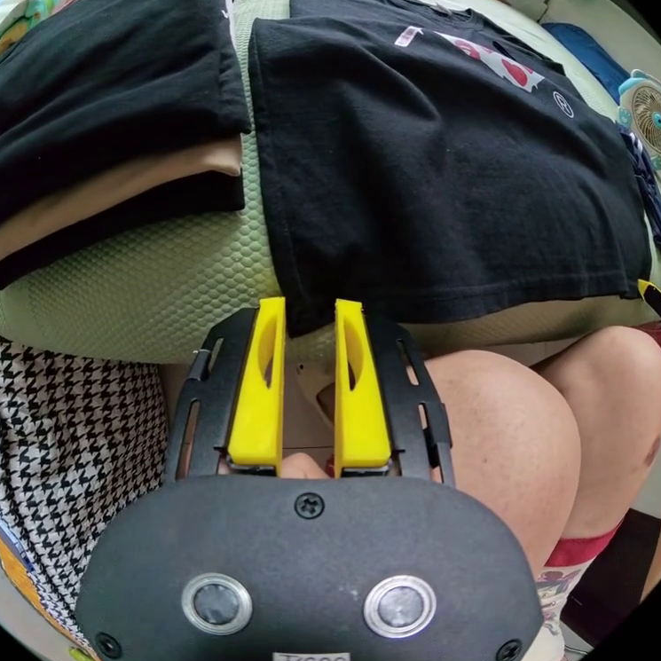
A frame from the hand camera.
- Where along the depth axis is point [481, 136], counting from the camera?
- The depth is 156 mm.
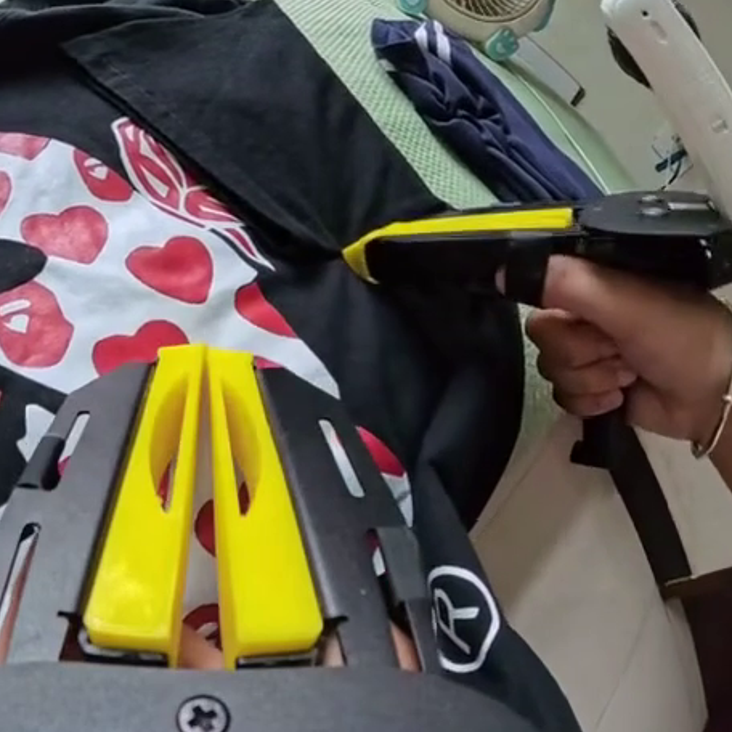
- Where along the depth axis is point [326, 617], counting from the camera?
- The depth is 66 mm.
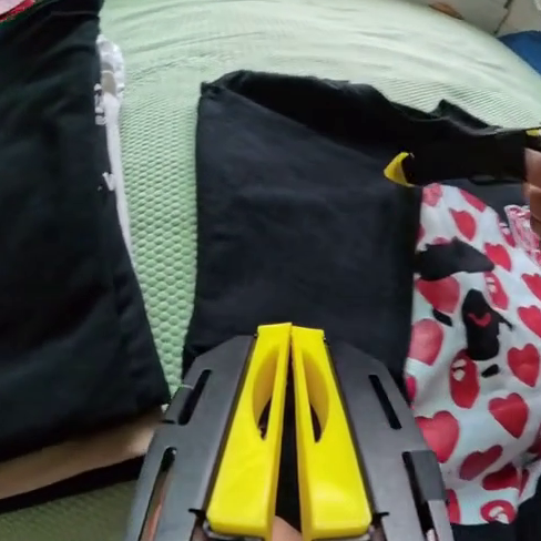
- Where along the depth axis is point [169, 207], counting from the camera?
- The depth is 251 mm.
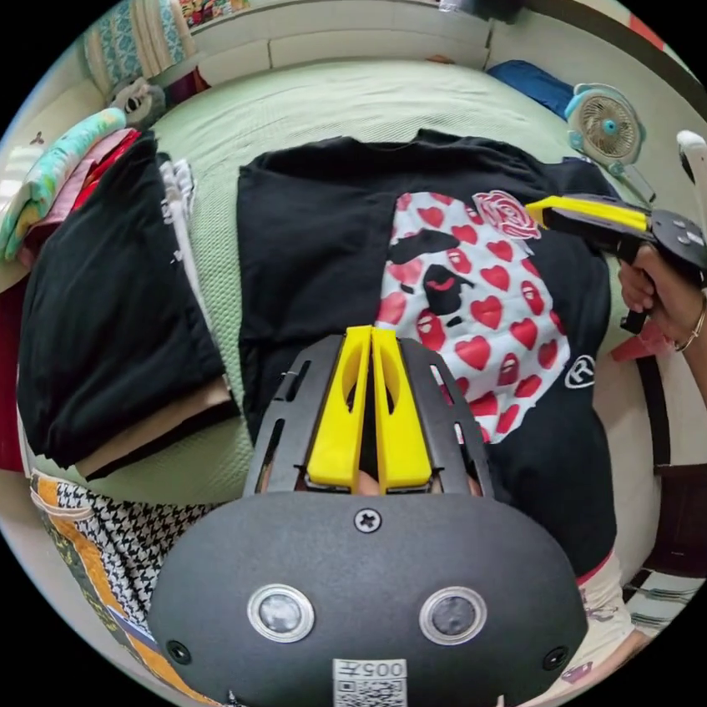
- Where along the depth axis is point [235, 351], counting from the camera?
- The depth is 247 mm.
